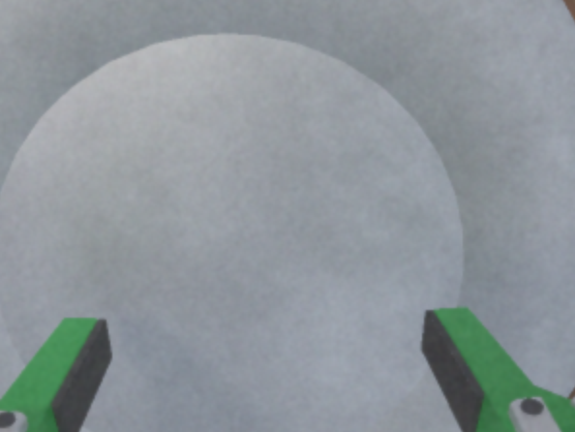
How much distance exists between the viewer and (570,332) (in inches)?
6.14

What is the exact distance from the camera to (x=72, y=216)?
139mm

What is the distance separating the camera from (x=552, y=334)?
6.16 inches

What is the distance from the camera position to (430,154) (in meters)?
0.144

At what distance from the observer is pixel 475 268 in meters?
0.155
